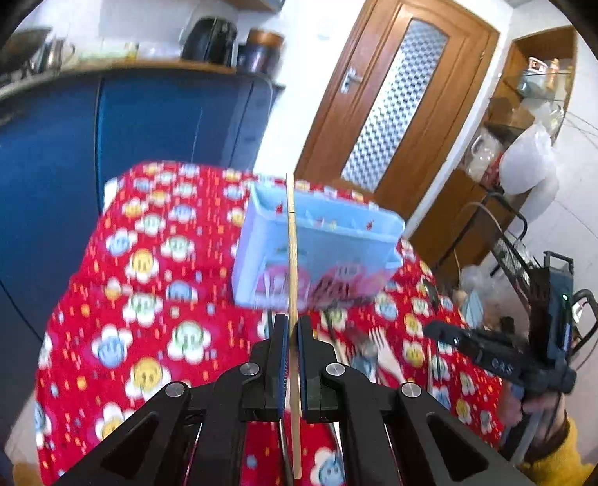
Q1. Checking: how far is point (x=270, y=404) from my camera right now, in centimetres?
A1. 6 centimetres.

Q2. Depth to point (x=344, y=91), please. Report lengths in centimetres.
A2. 128 centimetres.

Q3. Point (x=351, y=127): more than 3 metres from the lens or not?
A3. No.

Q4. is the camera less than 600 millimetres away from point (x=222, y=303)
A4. Yes.

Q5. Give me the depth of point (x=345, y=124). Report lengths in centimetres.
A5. 139 centimetres.

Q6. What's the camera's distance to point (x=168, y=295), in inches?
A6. 9 inches.

